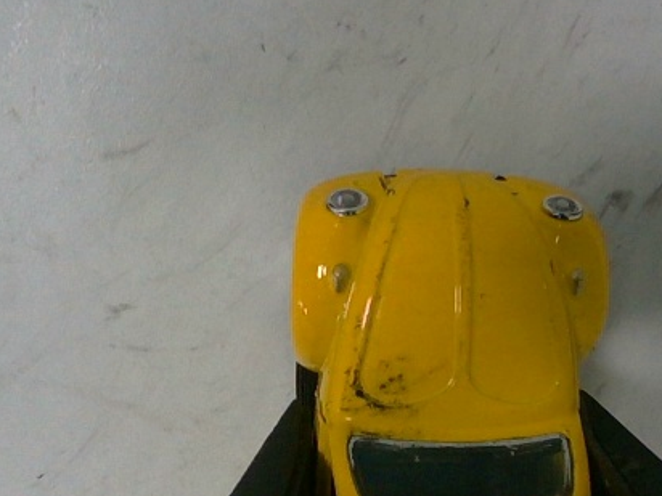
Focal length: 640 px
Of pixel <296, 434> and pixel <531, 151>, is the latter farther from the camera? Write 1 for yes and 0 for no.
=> 1
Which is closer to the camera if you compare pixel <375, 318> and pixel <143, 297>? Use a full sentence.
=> Of pixel <375, 318> and pixel <143, 297>, the one in front from the camera's view is pixel <375, 318>.
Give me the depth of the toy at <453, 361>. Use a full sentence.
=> In this image, the depth of the toy at <453, 361> is roughly 3.0 in.
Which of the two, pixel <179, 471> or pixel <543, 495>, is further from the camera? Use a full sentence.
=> For pixel <179, 471> versus pixel <543, 495>, the deeper object is pixel <179, 471>.
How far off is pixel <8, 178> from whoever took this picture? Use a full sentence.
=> Measured from the camera, pixel <8, 178> is 4.2 in away.
